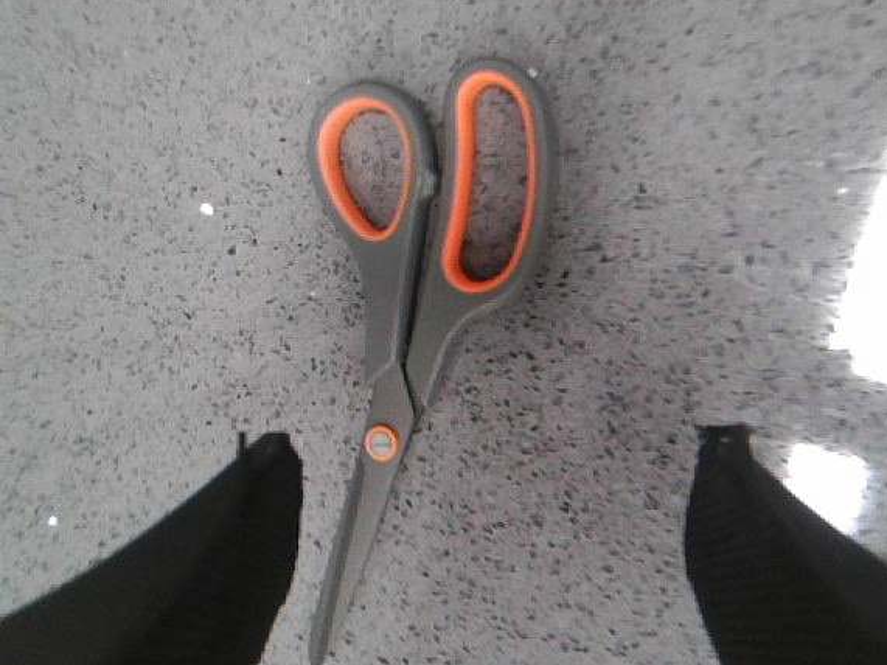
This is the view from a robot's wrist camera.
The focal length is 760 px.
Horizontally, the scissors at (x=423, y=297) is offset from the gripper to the left.
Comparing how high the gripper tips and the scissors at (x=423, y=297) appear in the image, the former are lower.
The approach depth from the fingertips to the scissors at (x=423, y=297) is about 12 cm.
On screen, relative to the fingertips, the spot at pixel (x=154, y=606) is lower.
